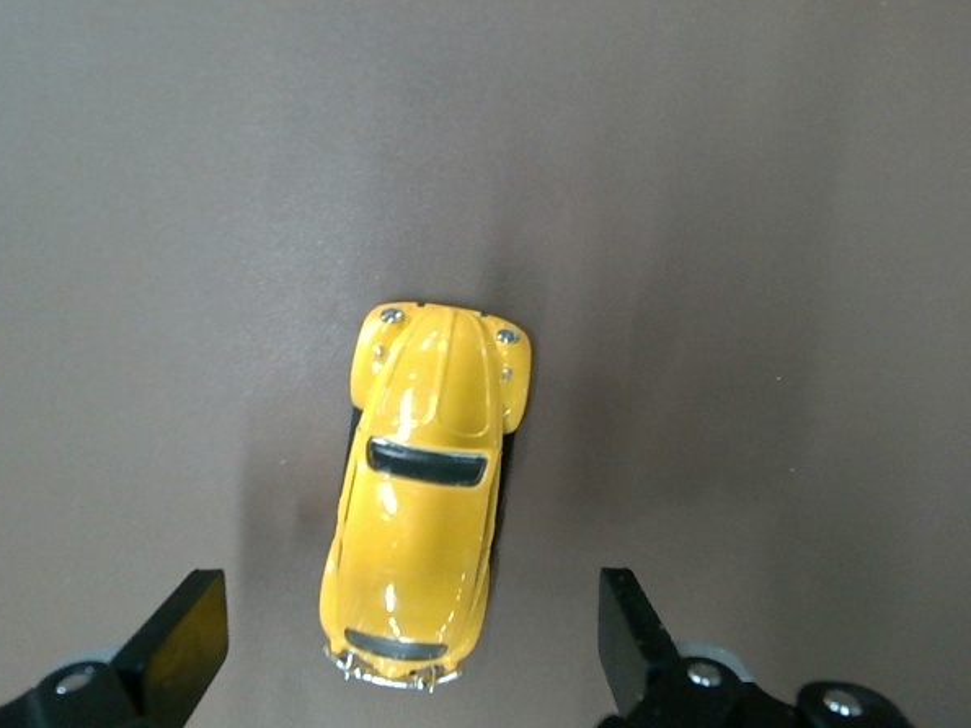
Prompt: What vertical correction in the tool frame aligns the tool tip with the car near (425, 492)? Measure in centimetres. Say it as you would aloud.
Response: Up: three centimetres.

Prompt: Estimate the camera's range to the car near (425, 492). Measure in centimetres. Say it as you would aloud.
Response: Fifteen centimetres.

